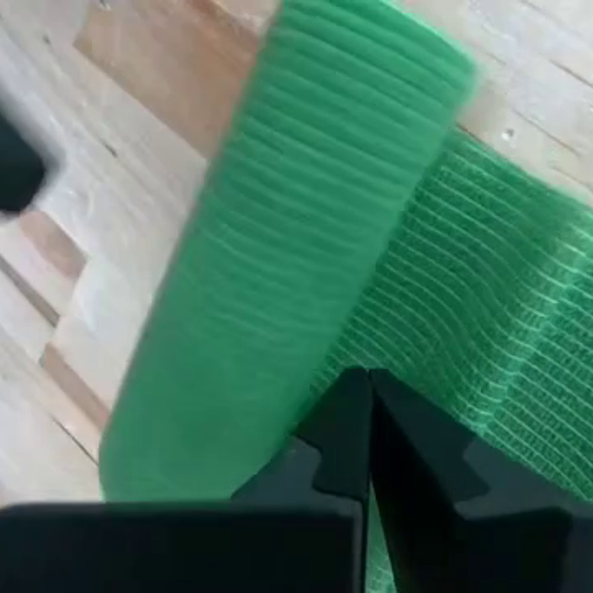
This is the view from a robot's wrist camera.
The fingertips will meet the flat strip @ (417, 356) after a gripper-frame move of 0.3 inches to the right, 0.4 inches up and 0.3 inches back.
